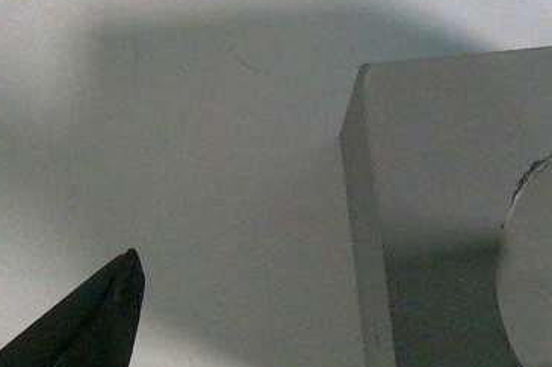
Operator: Work out how the tool tip must move in its own frame to touch the cube near (x=520, y=141).
Robot: Right 2.7 centimetres, up 1.3 centimetres, forward 1.7 centimetres
